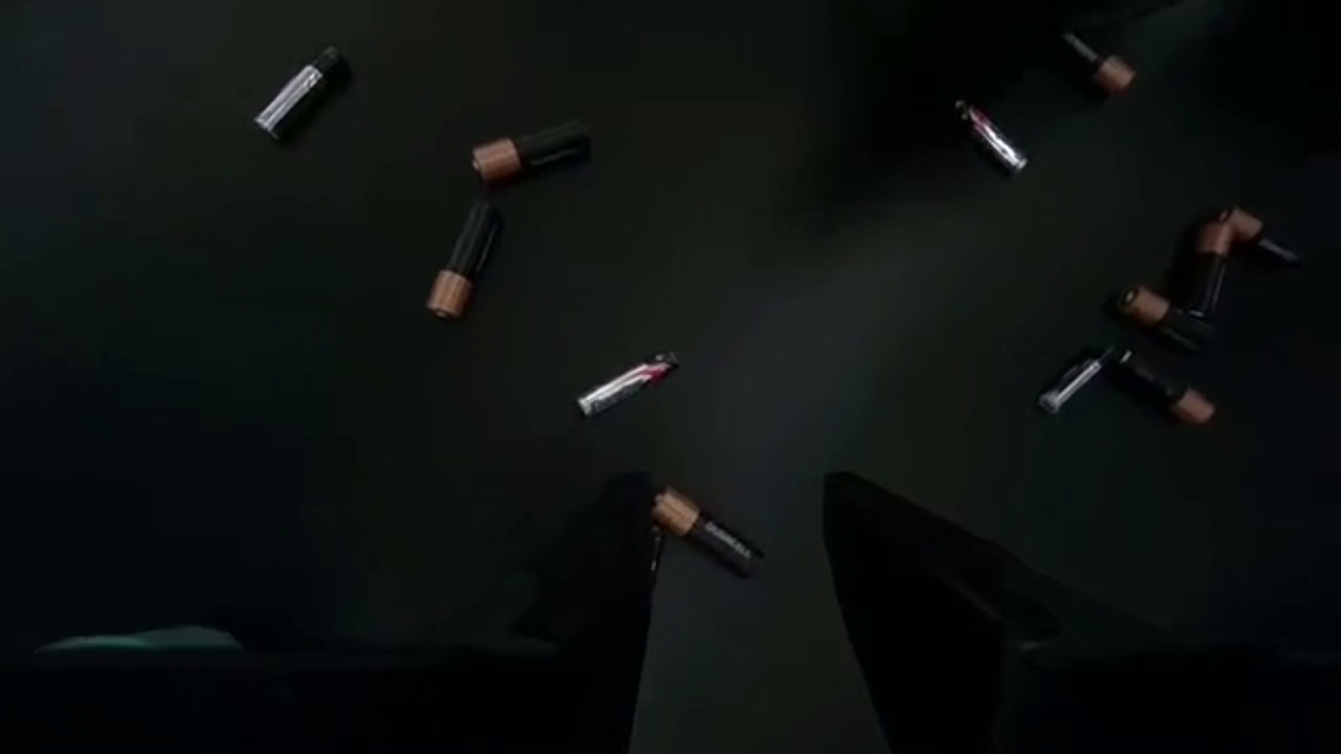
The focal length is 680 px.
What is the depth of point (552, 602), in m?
0.07
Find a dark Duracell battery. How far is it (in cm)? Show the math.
Location: (476, 239)
Edge pixels: (440, 316), (491, 206)
Apparent size = √((491 − 440)² + (316 − 206)²) = 121 px
Actual size ≈ 5.0 cm
Distance from the camera = focal length × actual size ÷ apparent size = 680 × 5.0 ÷ 121 = 28.1 cm
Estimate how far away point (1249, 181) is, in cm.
35.4
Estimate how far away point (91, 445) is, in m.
0.25
